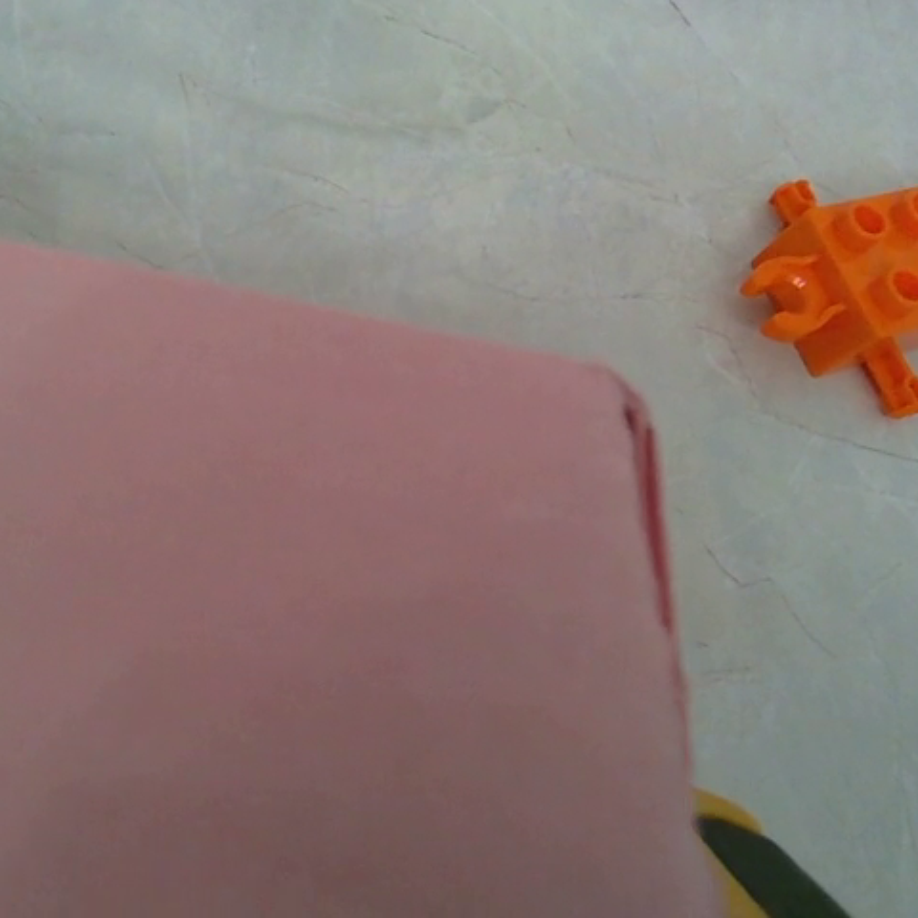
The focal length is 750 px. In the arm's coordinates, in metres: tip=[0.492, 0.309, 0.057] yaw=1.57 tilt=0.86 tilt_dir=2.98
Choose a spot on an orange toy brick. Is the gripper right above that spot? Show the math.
Orange toy brick: pixel (880, 268)
Spot straight below the gripper: (327, 750)
Error right in the image: about 0.113 m
Error up in the image: about 0.092 m
Image right, in the arm's axes = (cos(yaw), sin(yaw)) = (cos(1.57), sin(1.57)) = (0.001, 1.000)
Image up, in the arm's axes = (-sin(yaw), cos(yaw)) = (-1.000, 0.001)
Move = error right * image right + error up * image up = 0.113 * (0.001, 1.000) + 0.092 * (-1.000, 0.001) = (-0.092, 0.113) m
Target = tip + move = (0.492, 0.309) + (-0.092, 0.113) = (0.400, 0.422) m
Length of the move = sqrt((-0.092)^2 + 0.113^2) = 0.146 m
Lined up (within 0.02 m)? 0.146 >= 0.02, so no
